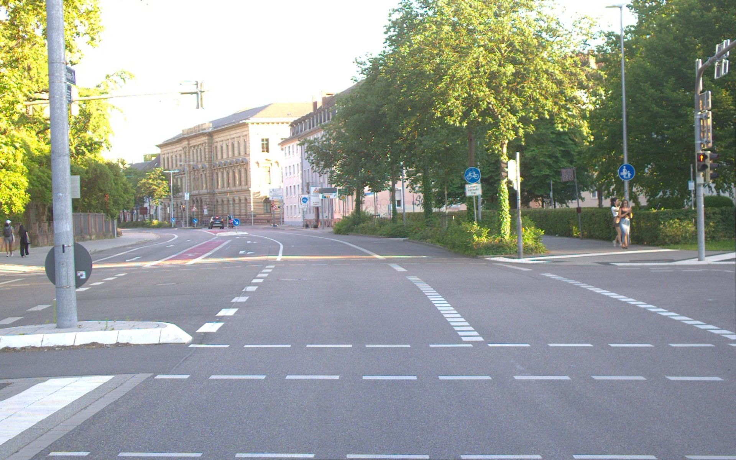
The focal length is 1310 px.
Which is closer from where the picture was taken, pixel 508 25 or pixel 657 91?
pixel 508 25

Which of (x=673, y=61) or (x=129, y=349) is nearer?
(x=129, y=349)

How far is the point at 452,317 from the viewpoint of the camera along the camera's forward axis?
19.3 metres

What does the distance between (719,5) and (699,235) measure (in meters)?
8.78

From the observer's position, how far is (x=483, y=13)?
136ft

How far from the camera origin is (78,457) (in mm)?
8145

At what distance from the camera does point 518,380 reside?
474 inches

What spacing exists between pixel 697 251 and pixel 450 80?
9.63 meters

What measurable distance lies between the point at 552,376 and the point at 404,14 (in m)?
39.1

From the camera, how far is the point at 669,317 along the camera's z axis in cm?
1940

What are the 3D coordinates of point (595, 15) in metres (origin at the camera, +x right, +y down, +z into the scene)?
(7.20, -6.54, 41.14)

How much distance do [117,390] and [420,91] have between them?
32.9 metres

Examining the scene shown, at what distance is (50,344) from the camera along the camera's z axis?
15.4m

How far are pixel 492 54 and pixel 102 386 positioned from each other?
29688 mm

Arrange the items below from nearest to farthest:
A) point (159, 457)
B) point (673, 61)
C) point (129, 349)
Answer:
point (159, 457) → point (129, 349) → point (673, 61)

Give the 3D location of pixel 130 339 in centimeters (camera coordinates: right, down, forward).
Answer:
(-278, 133, 1548)

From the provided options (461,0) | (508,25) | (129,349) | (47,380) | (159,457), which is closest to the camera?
(159,457)

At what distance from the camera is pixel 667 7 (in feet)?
178

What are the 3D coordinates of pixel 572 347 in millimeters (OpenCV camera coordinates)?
(2376, 1394, 15082)

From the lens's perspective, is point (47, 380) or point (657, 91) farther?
point (657, 91)

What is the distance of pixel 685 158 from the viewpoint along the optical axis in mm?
46962

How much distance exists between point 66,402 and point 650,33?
4736 centimetres

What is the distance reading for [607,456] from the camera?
27.2 ft
